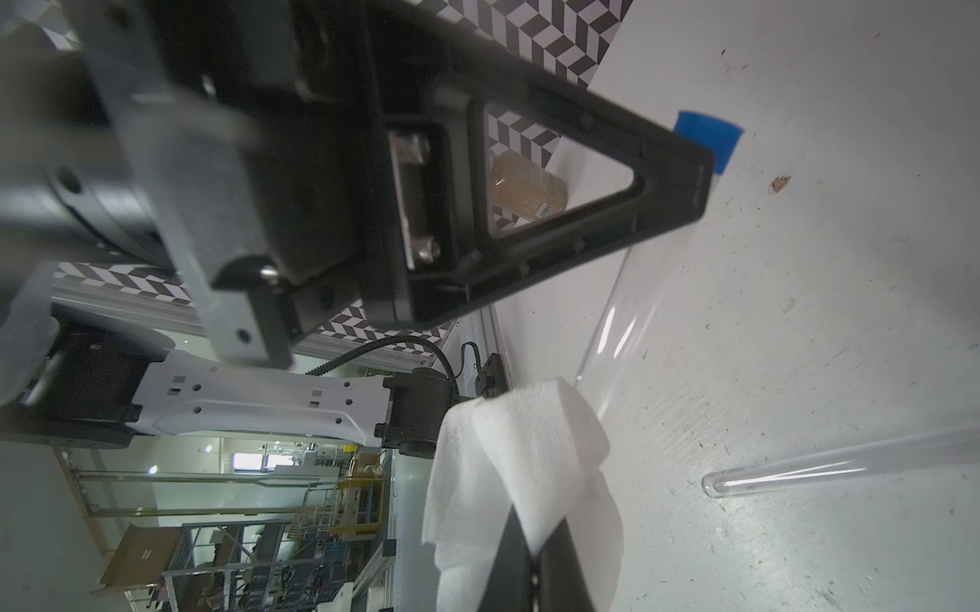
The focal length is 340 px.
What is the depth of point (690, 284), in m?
0.250
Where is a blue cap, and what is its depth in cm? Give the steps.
Location: (712, 132)
Endpoints: (675, 125), (732, 152)
Span in pixels = sqrt((732 - 675)**2 + (152 - 125)**2) = 63 px
Actual span ~ 1.5 cm
Distance from the camera = focal length * actual span / span in pixels = 340 * 1.5 / 63 = 8.1 cm
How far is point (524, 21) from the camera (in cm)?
44.0
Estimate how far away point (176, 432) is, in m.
0.296
